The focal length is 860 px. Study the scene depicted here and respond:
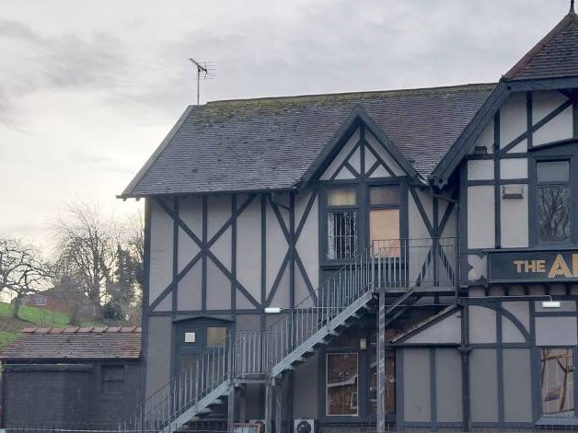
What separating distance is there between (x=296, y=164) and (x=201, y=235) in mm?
3052

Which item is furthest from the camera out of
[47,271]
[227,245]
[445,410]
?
[47,271]

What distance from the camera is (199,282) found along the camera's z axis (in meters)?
22.1

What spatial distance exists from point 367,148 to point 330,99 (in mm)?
4134

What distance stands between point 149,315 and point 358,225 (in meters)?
5.88

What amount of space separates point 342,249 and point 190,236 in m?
4.01

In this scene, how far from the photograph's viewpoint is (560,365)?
1779 centimetres

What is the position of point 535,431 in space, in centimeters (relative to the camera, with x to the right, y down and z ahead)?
(508, 444, 1734)

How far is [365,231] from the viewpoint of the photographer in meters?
20.9

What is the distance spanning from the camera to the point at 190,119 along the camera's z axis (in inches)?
1009

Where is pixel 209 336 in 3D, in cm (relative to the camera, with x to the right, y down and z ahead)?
(-199, 301, 2180)

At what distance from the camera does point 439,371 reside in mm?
18476

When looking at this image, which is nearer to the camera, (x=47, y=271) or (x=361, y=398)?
(x=361, y=398)

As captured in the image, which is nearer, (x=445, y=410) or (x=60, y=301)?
(x=445, y=410)

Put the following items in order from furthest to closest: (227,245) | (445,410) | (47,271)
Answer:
(47,271)
(227,245)
(445,410)

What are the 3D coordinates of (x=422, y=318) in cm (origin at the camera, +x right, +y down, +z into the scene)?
(314, 239, 2000)

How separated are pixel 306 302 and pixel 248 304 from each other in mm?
1558

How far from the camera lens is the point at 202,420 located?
1970 cm

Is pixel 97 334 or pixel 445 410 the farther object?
pixel 97 334

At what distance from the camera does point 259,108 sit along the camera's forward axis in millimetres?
25610

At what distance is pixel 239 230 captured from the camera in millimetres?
21964

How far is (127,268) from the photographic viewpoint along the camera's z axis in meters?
58.3

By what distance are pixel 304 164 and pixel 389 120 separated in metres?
2.90
